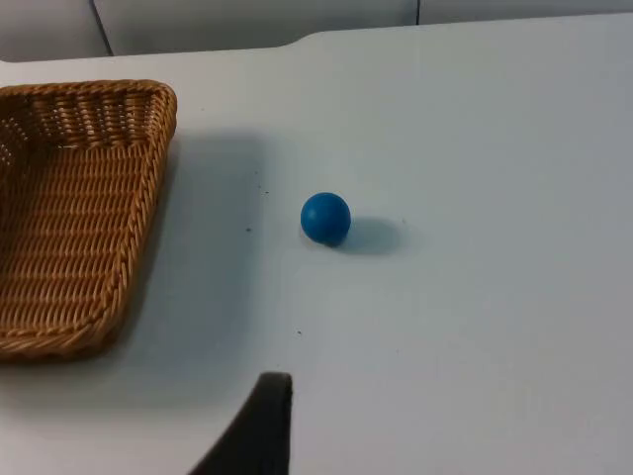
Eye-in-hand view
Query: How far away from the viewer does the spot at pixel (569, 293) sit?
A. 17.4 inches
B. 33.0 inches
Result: A
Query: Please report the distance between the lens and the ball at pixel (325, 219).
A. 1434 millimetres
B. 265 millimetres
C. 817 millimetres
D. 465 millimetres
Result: D
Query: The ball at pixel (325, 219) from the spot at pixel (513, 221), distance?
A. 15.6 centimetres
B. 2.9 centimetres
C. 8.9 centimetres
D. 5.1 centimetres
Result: A
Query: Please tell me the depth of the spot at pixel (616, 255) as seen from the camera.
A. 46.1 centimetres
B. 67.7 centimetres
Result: A
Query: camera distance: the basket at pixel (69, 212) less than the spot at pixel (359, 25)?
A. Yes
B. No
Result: A
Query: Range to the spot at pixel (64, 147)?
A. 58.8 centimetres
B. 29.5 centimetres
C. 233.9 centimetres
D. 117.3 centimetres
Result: A
